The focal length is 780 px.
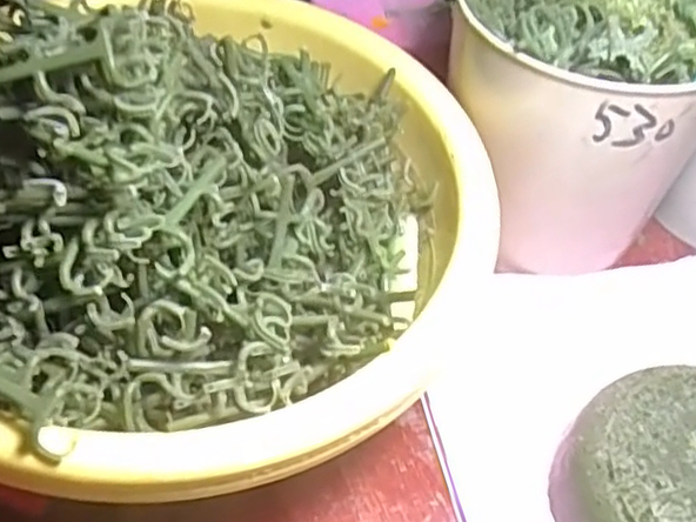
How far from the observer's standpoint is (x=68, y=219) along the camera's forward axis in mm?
208

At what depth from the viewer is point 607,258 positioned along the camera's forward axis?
1.167 feet

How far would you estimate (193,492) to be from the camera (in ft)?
0.688

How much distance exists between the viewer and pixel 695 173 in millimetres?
370

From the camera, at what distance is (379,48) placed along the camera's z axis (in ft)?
1.088

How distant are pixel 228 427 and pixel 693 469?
0.536 ft

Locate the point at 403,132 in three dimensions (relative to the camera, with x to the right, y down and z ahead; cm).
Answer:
(2.3, -5.2, 32.0)

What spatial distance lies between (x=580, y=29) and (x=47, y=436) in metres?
0.230

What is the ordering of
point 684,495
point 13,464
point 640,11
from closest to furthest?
point 13,464, point 684,495, point 640,11

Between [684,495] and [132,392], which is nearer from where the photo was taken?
[132,392]

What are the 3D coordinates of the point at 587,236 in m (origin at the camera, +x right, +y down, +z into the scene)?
(0.102, -0.010, 0.335)

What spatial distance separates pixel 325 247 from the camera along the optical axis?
0.908 ft

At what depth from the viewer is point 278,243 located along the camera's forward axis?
0.257 metres

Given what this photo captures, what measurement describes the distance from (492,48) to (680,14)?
0.072 metres

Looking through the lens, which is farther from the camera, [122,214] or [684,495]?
[684,495]

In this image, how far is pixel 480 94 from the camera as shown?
30.6 cm

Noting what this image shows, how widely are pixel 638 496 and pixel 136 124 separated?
7.92 inches

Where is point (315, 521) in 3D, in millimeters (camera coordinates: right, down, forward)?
(-12, 95, 280)

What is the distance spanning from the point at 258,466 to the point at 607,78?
0.573 ft

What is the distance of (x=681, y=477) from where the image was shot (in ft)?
0.876

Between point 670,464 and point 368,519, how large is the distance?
107 millimetres

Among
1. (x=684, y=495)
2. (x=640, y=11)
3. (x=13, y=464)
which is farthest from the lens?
(x=640, y=11)

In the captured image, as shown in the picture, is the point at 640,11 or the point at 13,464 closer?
the point at 13,464
